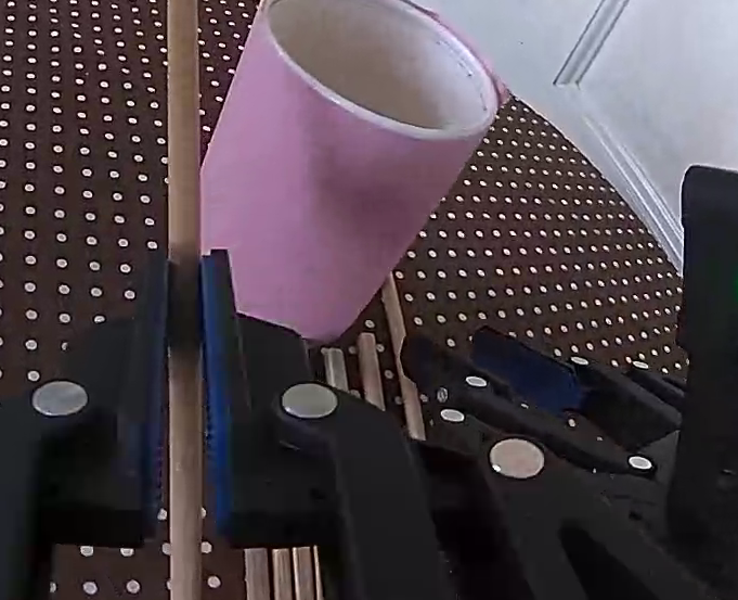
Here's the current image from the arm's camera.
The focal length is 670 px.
Which has the larger distance to the camera, point (375, 32) or point (279, 348)?
Answer:
point (375, 32)
Roughly how far is point (375, 32) from point (142, 110) in the actual scene? Report lengths in millimeters.
Answer:
around 127 mm
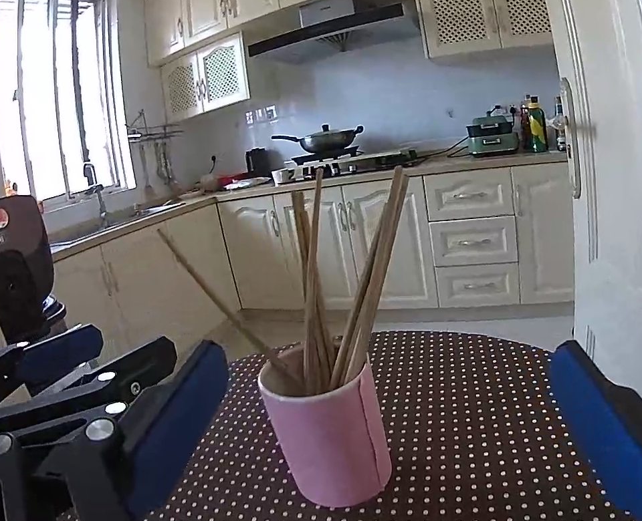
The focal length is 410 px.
Which has the larger distance to the camera, point (404, 311) or point (470, 204)?
Answer:
point (404, 311)
Roughly how far is point (628, 290) from point (470, 204) in the actual scene? Report lengths in millimeters.
Answer:
around 1251 mm
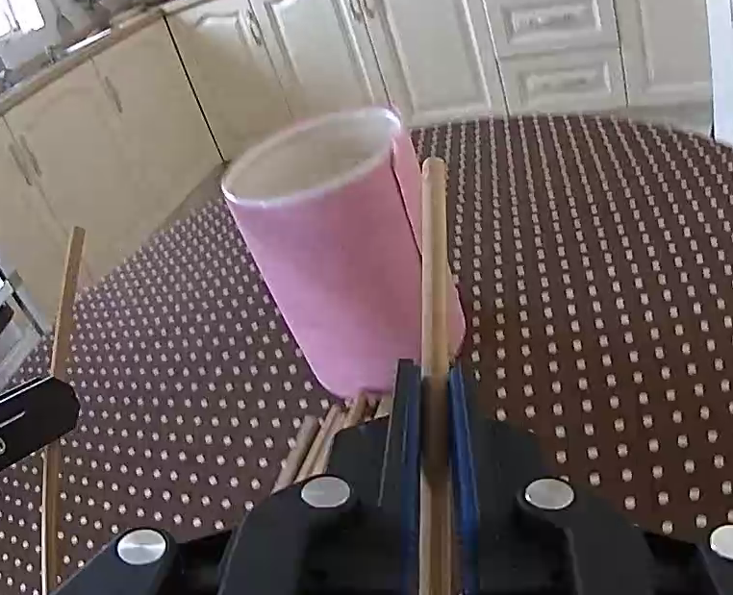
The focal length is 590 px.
Which has the larger distance to the camera, point (725, 164) or point (206, 266)?
Answer:
point (206, 266)
Roughly how far is point (219, 86) from point (206, 266) in the actual scene? Report lengths in millimeters.
Answer:
around 1924 mm
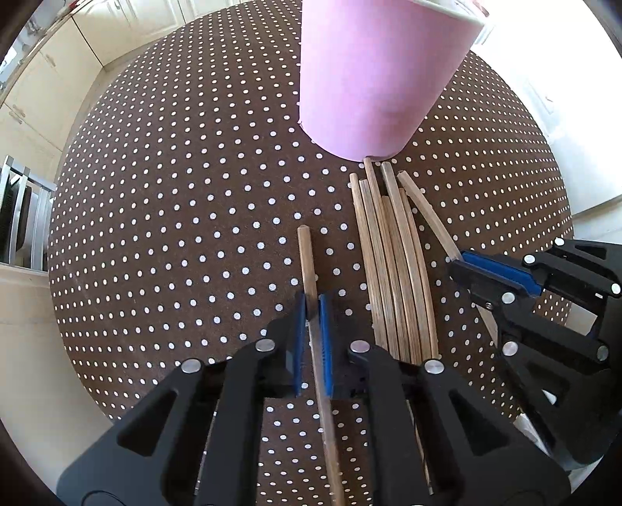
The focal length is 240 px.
Which has the larger distance to the camera, point (472, 103) or point (343, 301)?
Answer:
point (472, 103)
Roughly how far is point (261, 236) from point (193, 150) in the actual scene? Report lengths in millimeters.
Answer:
around 70 mm
